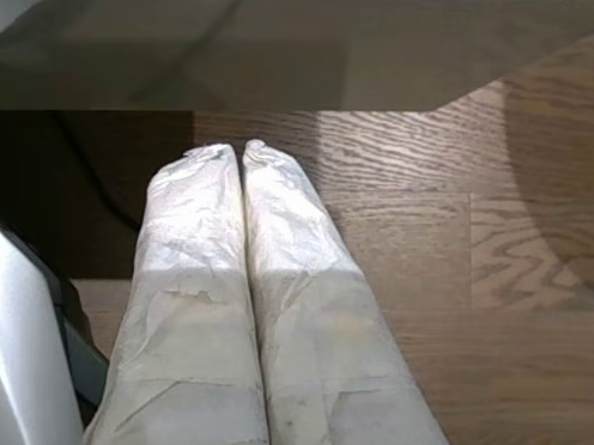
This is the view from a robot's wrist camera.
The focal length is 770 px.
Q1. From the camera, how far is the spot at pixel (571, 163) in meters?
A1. 0.893m

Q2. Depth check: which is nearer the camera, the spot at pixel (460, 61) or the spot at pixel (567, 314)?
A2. the spot at pixel (460, 61)

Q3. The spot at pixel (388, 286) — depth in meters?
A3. 0.859m

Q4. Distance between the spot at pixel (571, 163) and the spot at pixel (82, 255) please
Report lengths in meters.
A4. 0.539m

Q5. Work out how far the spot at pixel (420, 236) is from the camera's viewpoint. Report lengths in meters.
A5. 0.864m

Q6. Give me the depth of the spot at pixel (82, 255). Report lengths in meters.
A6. 0.809m

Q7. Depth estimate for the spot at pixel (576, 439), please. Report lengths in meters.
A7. 0.882m

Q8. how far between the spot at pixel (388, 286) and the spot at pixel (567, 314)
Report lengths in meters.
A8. 0.193m

